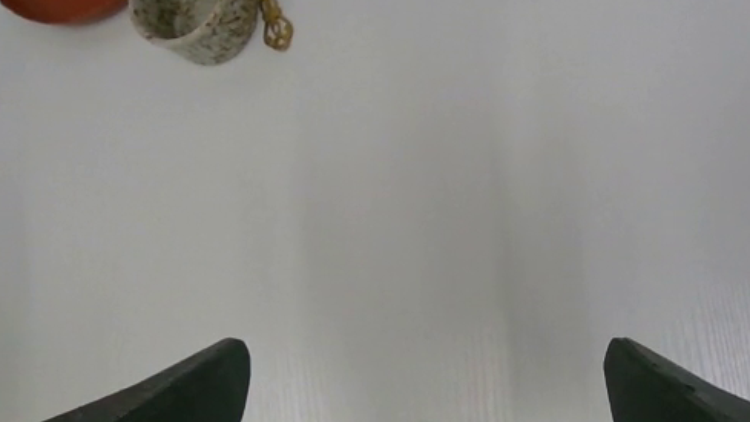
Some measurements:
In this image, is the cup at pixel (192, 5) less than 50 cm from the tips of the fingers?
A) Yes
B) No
A
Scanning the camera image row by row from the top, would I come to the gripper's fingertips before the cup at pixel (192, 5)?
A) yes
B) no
B
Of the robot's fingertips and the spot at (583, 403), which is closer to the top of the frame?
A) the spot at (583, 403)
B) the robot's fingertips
B
